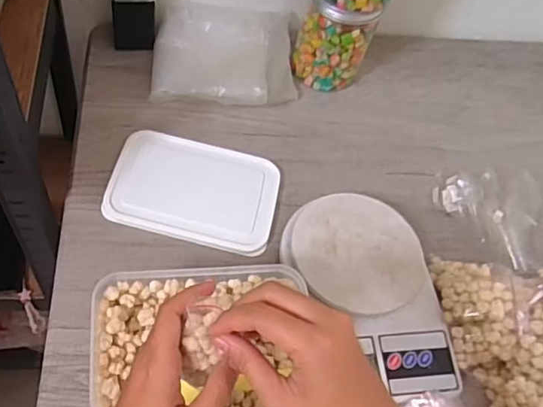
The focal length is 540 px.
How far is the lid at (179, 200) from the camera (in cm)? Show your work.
Edges: (112, 171), (276, 212)
Physical size ≈ 19.1 cm
Apparent size = √((276 − 112)² + (212 − 171)²) = 169 px
Depth = focal length × physical size / apparent size = 540 × 19.1 / 169 = 61.0 cm
